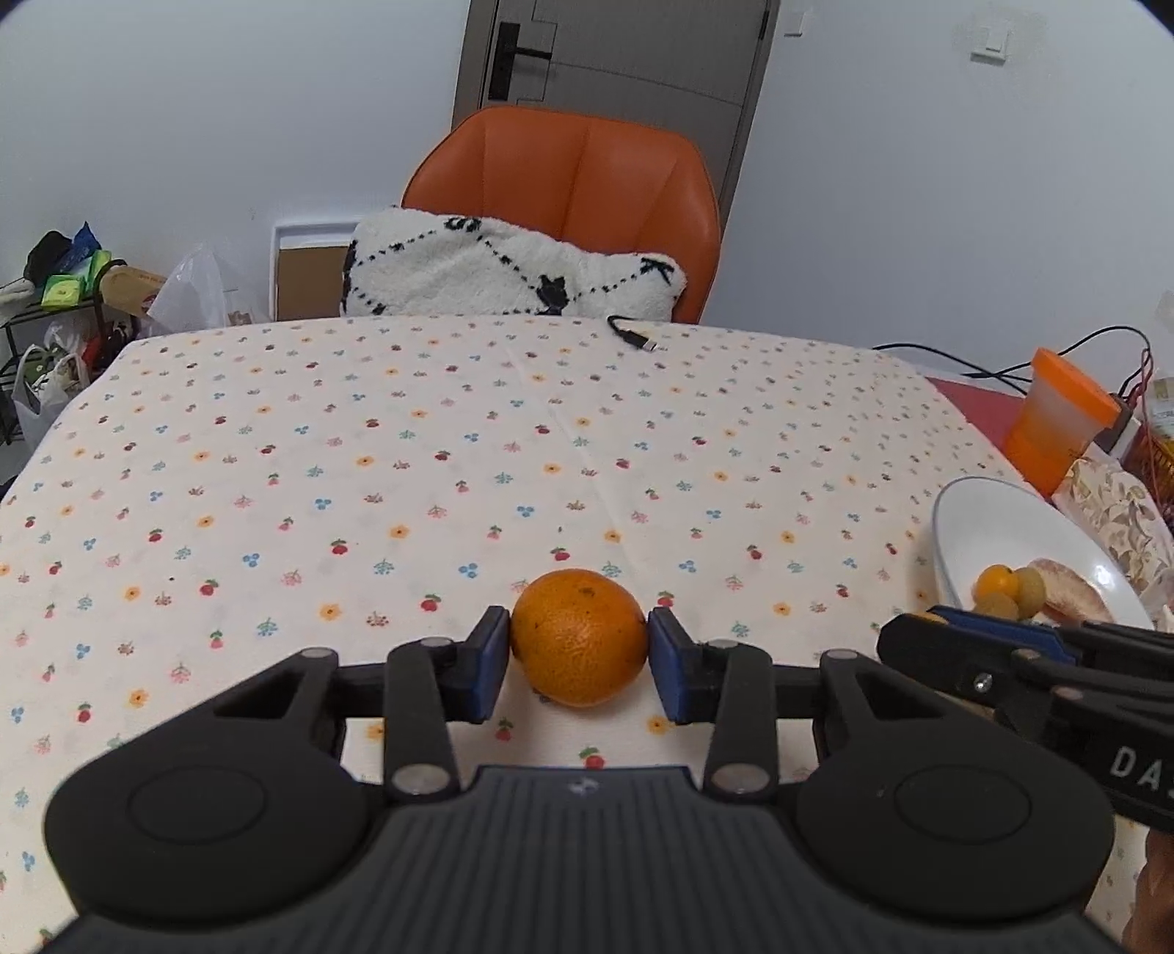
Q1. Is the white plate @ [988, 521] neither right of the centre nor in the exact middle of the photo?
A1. No

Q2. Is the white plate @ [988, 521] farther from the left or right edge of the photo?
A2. Left

